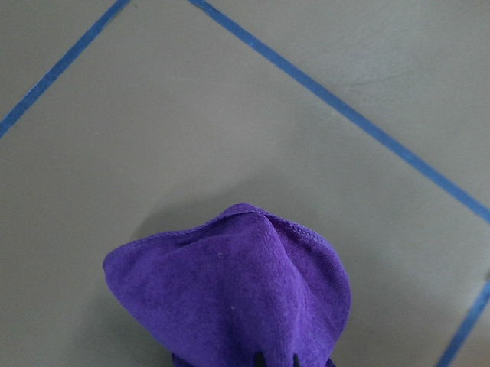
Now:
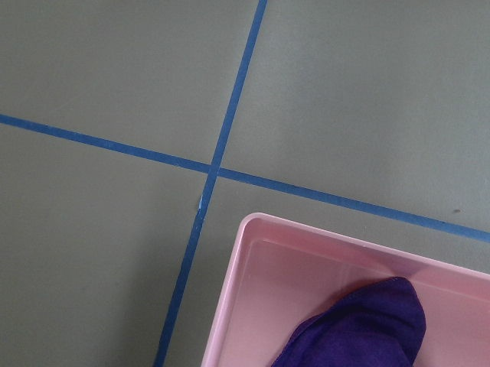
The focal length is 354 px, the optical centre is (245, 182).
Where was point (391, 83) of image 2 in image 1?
out of view
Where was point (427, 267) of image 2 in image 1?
out of view
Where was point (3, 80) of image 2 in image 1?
[280, 32]
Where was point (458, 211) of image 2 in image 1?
out of view
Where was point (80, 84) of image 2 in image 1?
[364, 75]
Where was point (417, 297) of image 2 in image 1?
out of view
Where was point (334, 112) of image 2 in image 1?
out of view
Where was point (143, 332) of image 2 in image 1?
out of view
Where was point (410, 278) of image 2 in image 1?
out of view
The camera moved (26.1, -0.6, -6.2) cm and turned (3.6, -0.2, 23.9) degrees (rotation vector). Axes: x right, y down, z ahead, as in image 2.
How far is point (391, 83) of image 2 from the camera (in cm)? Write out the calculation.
Same point in image 1: out of view, so can't triangulate
Depth: about 40.7 cm
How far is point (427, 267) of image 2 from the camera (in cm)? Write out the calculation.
Same point in image 1: out of view, so can't triangulate
Depth: about 29.1 cm
